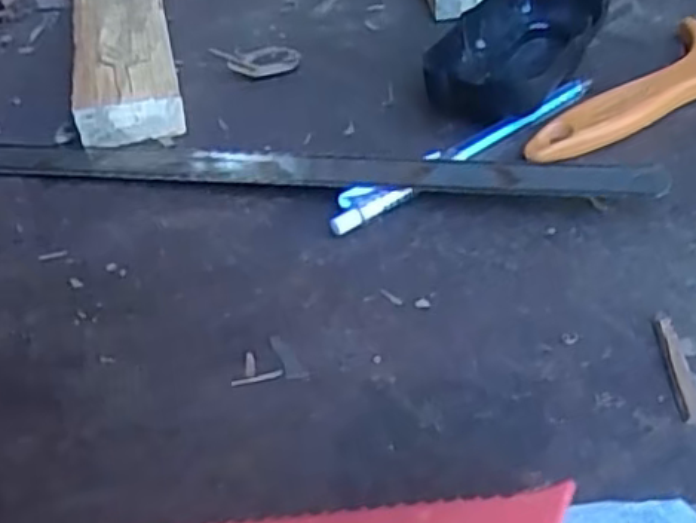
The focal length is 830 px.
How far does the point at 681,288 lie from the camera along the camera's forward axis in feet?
0.82

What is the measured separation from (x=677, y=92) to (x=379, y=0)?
184 mm

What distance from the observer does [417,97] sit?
1.188 feet

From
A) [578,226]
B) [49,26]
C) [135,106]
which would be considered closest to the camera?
[578,226]

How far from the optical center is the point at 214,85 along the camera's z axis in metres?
0.39

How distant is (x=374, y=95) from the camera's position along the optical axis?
365 mm

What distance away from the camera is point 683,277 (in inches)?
10.07

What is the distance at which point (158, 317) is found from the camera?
0.27 metres

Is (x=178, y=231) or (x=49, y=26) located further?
(x=49, y=26)

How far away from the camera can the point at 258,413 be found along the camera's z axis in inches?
9.14

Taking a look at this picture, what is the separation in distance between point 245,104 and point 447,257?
0.478 feet

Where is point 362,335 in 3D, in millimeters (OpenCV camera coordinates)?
(5, 22, 251)

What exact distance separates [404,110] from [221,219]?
0.330ft

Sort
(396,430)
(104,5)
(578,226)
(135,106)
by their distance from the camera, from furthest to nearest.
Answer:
1. (104,5)
2. (135,106)
3. (578,226)
4. (396,430)

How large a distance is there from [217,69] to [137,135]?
0.225 ft

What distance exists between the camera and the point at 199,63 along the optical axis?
0.40 m

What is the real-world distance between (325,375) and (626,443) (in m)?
0.09

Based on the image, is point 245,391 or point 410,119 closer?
point 245,391

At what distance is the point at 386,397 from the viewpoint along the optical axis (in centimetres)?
23.0

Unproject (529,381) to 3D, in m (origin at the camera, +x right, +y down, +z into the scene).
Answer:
(0.051, 0.033, 0.228)

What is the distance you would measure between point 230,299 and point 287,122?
0.11m

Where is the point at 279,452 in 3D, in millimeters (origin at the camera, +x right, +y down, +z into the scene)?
(-18, 50, 221)

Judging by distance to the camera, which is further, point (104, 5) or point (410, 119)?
point (104, 5)
